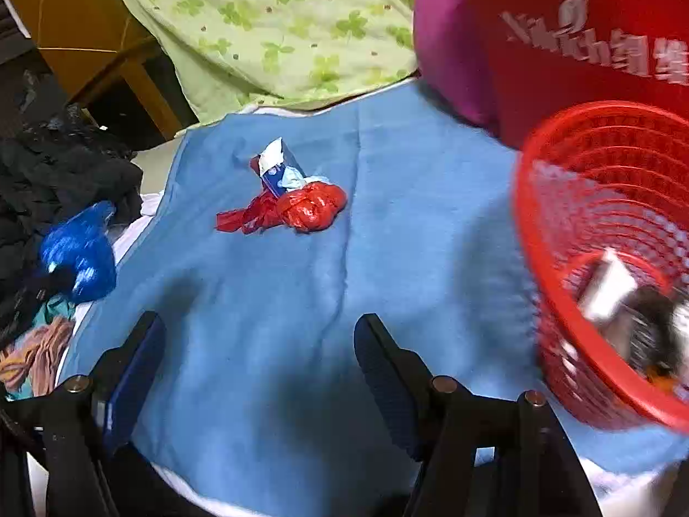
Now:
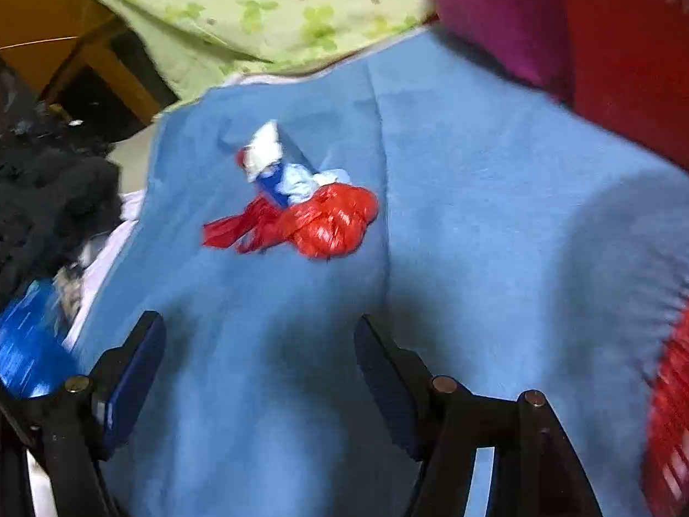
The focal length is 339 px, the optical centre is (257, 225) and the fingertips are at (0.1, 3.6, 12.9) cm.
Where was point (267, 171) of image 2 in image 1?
[272, 170]
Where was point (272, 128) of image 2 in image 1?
[278, 143]
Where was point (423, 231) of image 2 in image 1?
[375, 218]
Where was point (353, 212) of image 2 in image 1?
[327, 199]
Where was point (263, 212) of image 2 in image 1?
[266, 202]
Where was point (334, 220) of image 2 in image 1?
[314, 204]
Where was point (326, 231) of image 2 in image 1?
[309, 210]
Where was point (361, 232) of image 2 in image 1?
[332, 214]
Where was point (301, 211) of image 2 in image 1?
[293, 196]
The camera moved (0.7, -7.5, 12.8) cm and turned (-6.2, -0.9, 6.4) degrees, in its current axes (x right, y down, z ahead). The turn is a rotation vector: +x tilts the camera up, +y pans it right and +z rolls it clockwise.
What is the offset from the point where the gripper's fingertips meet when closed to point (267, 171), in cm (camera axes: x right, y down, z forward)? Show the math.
Match in image 1: (272, 170)
Lens distortion: small
With the camera's turn undone = (272, 170) rotated by (6.2, 0.9, -6.4) degrees = (269, 130)
Parallax in y = 130 - 171 = -41 px
Pixels from centre = 130 - 225 = -95 px
Depth = (focal length * move down - pixels from centre * move ahead) / parallax = (339 * (-7.5) - (-95) * 12.8) / (-41) = (-2542.5 - (-1216)) / (-41) = -1326.5 / (-41) = 32.4 cm
Right of the camera = (x - centre x) * depth / focal length = (267 - 257) * 32.4 / 339 = 1.0 cm
Down from the camera = (y - centre y) * depth / focal length = (171 - 225) * 32.4 / 339 = -5.2 cm
From the fingertips = (right, down, depth) - fingertips = (1.0, -5.2, 32.4) - (0.1, 3.6, 12.9) = (0.9, -8.8, 19.5) cm
Is that point where the fingertips would close? no
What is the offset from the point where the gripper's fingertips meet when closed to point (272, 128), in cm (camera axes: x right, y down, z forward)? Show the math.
Match in image 1: (278, 143)
Lens distortion: small
With the camera's turn undone = (278, 143) rotated by (6.2, 0.9, -6.4) degrees = (272, 101)
Parallax in y = 101 - 128 = -27 px
Pixels from centre = 101 - 225 = -124 px
Depth = (focal length * move down - pixels from centre * move ahead) / parallax = (339 * (-7.5) - (-124) * 12.8) / (-27) = (-2542.5 - (-1587.2)) / (-27) = -955.3 / (-27) = 35.4 cm
Right of the camera ~ 1.6 cm
Down from the camera ~ -10.5 cm
From the fingertips = (right, down, depth) - fingertips = (1.6, -10.5, 35.4) - (0.1, 3.6, 12.9) = (1.5, -14.1, 22.5) cm
Is that point where the fingertips would close? no
